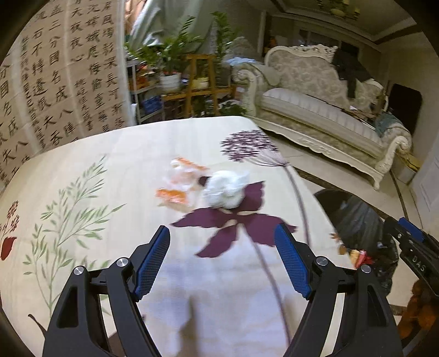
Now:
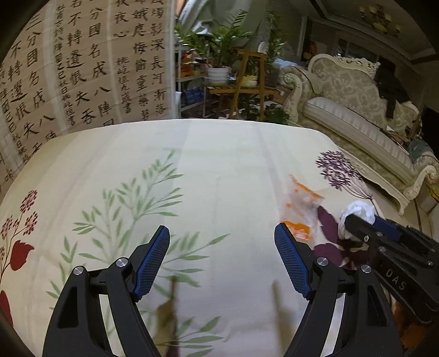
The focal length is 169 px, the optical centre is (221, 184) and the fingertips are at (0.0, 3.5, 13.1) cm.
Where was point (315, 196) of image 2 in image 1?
[200, 168]
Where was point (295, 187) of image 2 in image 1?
[176, 163]
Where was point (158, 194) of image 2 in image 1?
[89, 185]
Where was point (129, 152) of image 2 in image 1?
[77, 161]
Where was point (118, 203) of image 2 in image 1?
[66, 195]
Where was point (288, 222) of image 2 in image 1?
[163, 190]
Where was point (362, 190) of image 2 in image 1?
[273, 159]
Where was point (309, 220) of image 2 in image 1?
[185, 188]
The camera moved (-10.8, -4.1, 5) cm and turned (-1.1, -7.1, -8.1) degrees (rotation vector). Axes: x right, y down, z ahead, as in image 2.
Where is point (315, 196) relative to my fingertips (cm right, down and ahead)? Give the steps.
In image 1: (200, 168)
Lens distortion: too large to triangulate
Depth by eye ≈ 17.3 cm
Right of the camera ≈ 10.9 cm
Down from the camera ≈ 1.3 cm
Offset = (right, down, depth) - fingertips = (10.9, 1.3, 17.3) - (0.0, 3.5, 13.1) = (10.9, -2.2, 4.2) cm
Between the fingers? no
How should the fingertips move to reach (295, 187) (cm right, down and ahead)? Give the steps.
In image 1: (176, 163)
Lens distortion: too large to triangulate
Depth by eye ≈ 17.2 cm
Right of the camera ≈ 8.1 cm
Down from the camera ≈ 0.3 cm
Offset = (right, down, depth) - fingertips = (8.1, 0.3, 17.2) - (0.0, 3.5, 13.1) = (8.1, -3.2, 4.1) cm
Between the fingers? no
